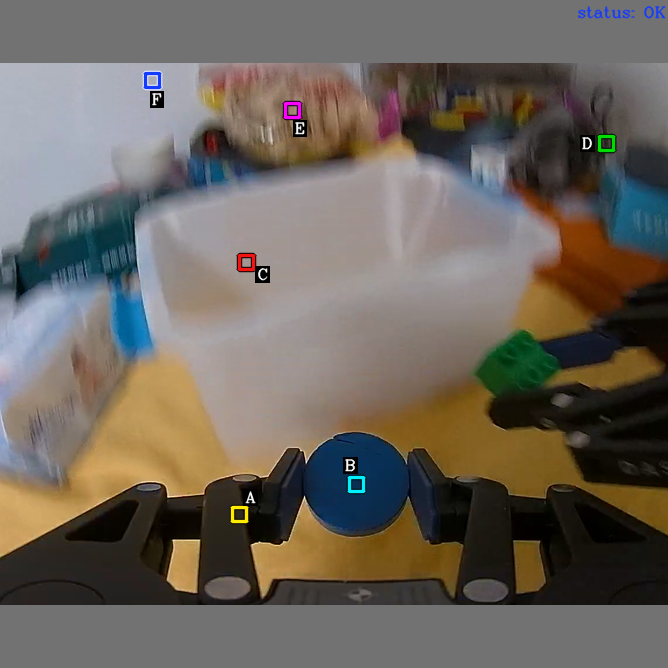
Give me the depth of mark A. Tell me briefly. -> Around 8.4 centimeters.
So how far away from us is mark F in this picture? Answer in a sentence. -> It's about 56.8 centimeters away.
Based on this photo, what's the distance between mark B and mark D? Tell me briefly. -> About 56.5 centimeters apart.
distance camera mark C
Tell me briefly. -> Approximately 37.1 centimeters.
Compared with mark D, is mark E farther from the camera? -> Yep
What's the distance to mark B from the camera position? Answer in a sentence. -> It's roughly 13.7 centimeters from the lens.
